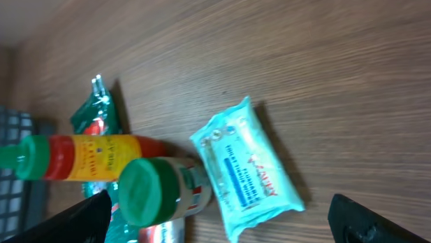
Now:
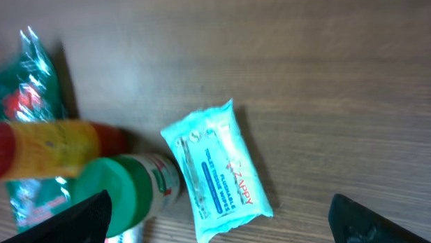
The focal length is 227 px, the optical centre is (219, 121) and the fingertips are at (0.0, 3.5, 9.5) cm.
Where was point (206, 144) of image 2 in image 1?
[227, 141]
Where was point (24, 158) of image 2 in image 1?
[81, 162]
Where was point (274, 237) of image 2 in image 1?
[311, 235]
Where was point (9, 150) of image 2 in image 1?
[70, 155]
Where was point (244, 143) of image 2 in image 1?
[265, 136]
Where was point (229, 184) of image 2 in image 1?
[252, 177]
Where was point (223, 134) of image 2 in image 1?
[243, 129]
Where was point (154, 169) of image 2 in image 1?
[182, 167]
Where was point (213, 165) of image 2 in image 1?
[236, 160]
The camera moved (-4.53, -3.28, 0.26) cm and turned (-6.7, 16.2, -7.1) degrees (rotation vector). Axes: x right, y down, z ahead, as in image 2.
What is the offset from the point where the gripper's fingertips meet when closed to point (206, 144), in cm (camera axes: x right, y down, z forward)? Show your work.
Match in image 1: (227, 141)
Lens distortion: small
Without the rotation = (227, 141) rotated by (6.7, -16.2, 7.1) degrees = (161, 111)
Disparity in x = 161 - 206 = -45 px
Pixels from centre = 161 - 219 = -58 px
Depth = (focal length * move right - pixels from centre * move ahead) / disparity = (227 * (-4.53) - (-58) * 0.26) / (-45) = (-1028.31 - (-15.08)) / (-45) = -1013.23 / (-45) = 22.5 cm
Right of the camera = (x - centre x) * depth / focal length = (206 - 219) * 22.5 / 227 = -1.3 cm
Down from the camera = (y - centre y) * depth / focal length = (144 - 121) * 22.5 / 227 = 2.3 cm
From the fingertips = (right, down, depth) - fingertips = (-1.3, 2.3, 22.5) - (0.0, 3.5, 9.5) = (-1.3, -1.2, 13.0) cm
Is that point where the fingertips would close? no
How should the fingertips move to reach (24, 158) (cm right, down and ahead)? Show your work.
Match in image 1: (81, 162)
Lens distortion: small
Without the rotation = (81, 162) rotated by (6.7, -16.2, 7.1) degrees = (-30, 116)
Disparity in x = -30 - 24 = -54 px
Pixels from centre = -30 - 219 = -249 px
Depth = (focal length * move right - pixels from centre * move ahead) / disparity = (227 * (-4.53) - (-249) * 0.26) / (-54) = (-1028.31 - (-64.74)) / (-54) = -963.57 / (-54) = 17.8 cm
Right of the camera ~ -15.5 cm
Down from the camera ~ 3.0 cm
From the fingertips = (right, down, depth) - fingertips = (-15.5, 3.0, 17.8) - (0.0, 3.5, 9.5) = (-15.5, -0.5, 8.3) cm
Is that point where the fingertips would close? no
